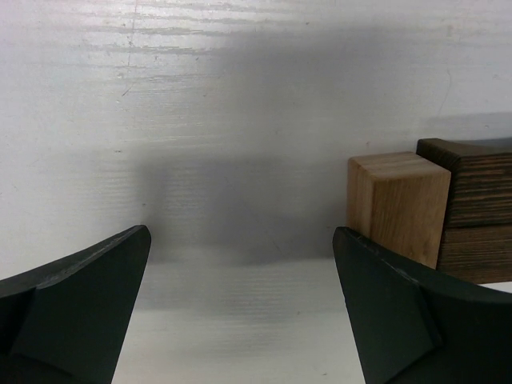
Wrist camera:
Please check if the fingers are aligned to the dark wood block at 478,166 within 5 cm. no
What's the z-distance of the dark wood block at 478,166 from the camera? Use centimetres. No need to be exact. ~12 cm
